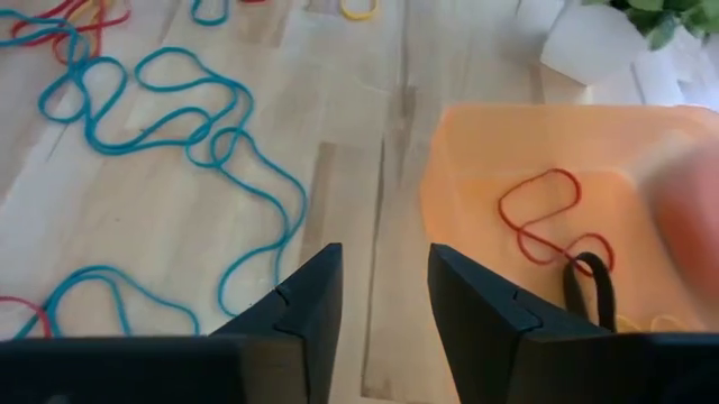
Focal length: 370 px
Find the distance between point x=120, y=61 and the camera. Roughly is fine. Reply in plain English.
Depth: 0.26 m.

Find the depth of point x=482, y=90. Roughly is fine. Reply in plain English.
The depth is 0.29 m.

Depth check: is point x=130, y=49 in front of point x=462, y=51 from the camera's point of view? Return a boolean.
True

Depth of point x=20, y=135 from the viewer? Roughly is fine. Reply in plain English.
It's about 0.23 m away.

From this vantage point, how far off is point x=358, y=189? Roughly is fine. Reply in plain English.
About 0.24 m.

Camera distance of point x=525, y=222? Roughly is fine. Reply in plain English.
It's 0.25 m away.

